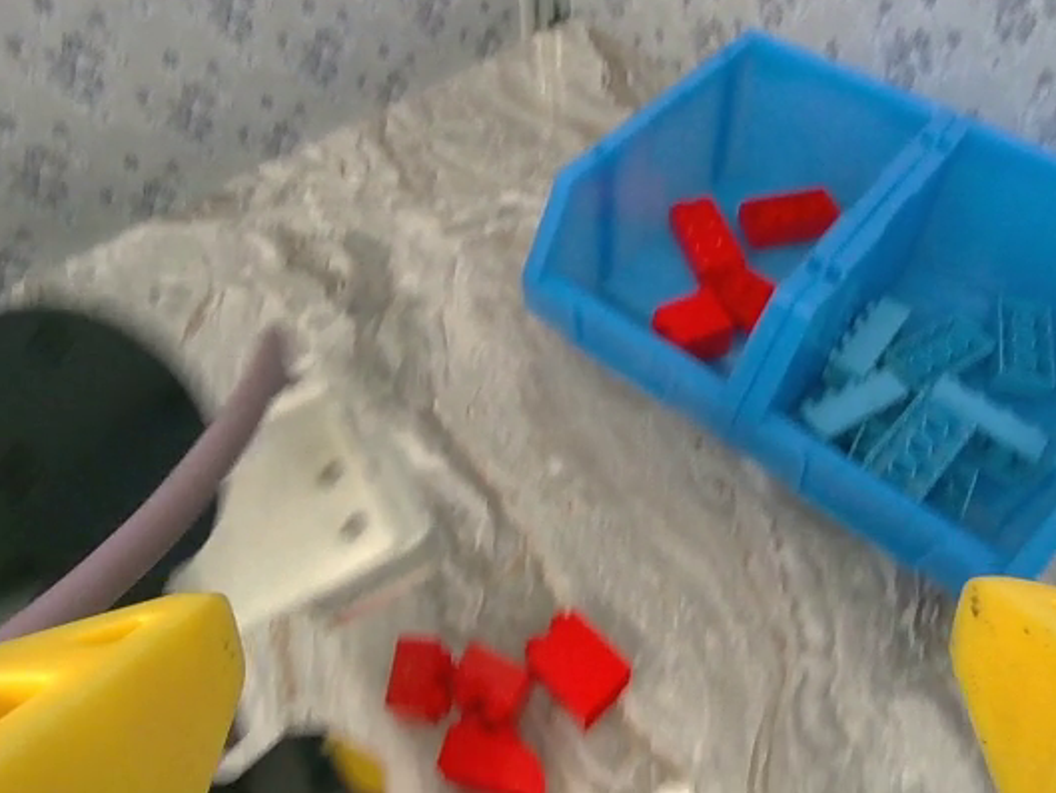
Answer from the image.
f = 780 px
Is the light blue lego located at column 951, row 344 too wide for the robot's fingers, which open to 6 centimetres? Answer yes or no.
No
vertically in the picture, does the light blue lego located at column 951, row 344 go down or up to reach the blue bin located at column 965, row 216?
Up
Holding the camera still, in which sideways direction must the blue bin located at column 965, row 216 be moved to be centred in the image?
Left
